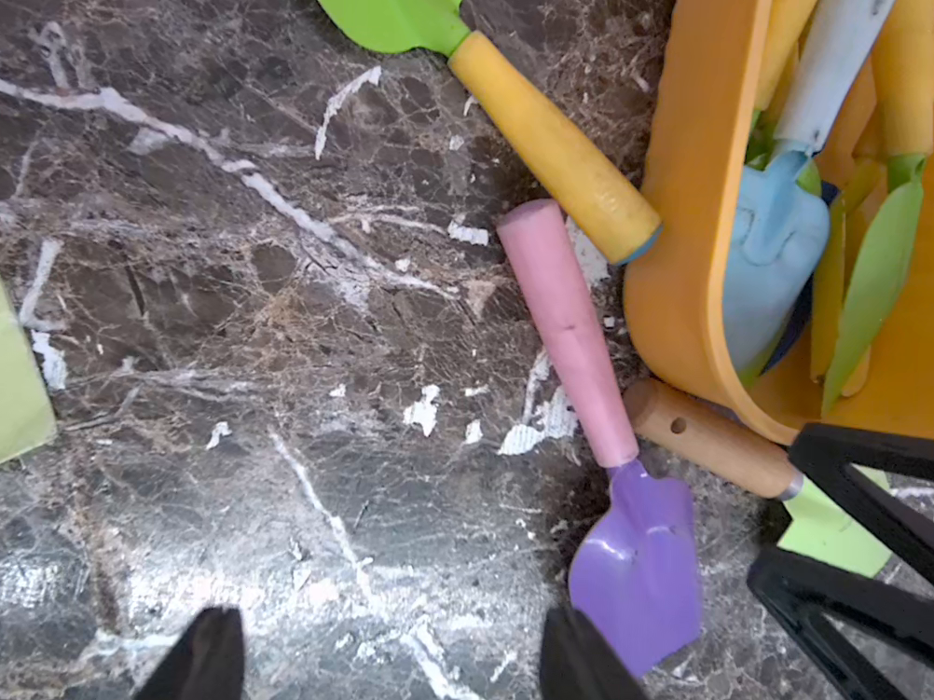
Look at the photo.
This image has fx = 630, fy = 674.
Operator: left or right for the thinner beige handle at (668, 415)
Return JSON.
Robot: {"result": "right"}
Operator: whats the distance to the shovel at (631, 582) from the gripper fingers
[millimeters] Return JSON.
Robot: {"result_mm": 194}
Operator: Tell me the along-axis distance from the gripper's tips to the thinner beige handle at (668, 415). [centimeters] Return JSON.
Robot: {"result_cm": 14.8}
